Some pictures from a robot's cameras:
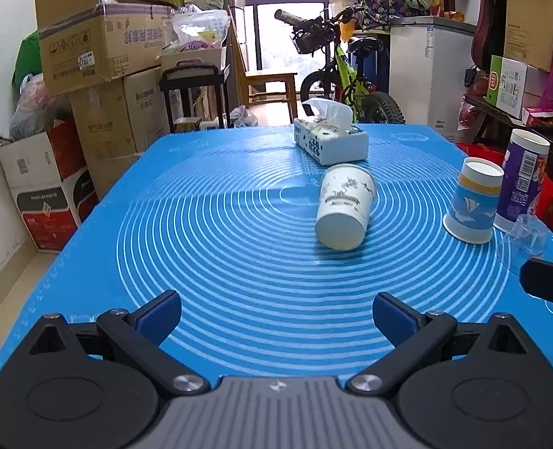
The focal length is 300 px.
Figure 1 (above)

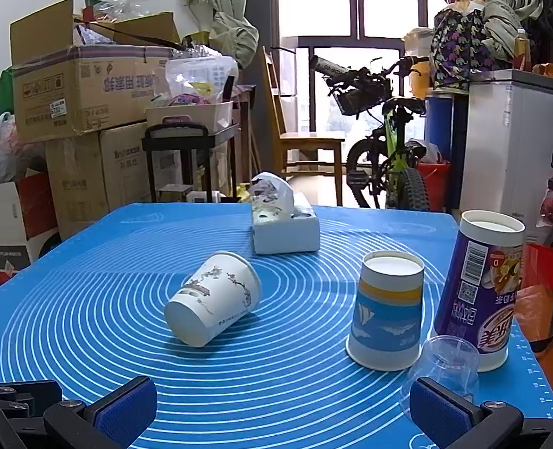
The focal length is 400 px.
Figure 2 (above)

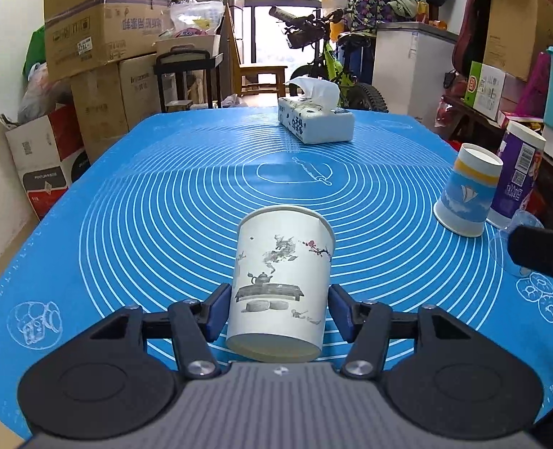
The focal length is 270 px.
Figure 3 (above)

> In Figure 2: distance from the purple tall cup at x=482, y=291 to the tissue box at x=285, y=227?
About 10.9 inches apart.
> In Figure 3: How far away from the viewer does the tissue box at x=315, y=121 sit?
I'd estimate 14.2 inches.
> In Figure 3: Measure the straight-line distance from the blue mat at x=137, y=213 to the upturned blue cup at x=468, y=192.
About 12.9 inches, straight-line.
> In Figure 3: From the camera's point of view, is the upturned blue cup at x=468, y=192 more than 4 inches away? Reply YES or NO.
YES
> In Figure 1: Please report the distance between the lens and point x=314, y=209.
14.1 inches from the camera.
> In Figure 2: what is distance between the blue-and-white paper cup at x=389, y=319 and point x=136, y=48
Around 39.0 inches, point to point.
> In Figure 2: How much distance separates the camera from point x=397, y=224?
Point x=397, y=224 sits about 24.1 inches away.
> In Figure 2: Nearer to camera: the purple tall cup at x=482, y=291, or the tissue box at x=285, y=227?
The purple tall cup is the nearer one.
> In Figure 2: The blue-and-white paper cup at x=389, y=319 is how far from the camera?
It's 10.9 inches away.
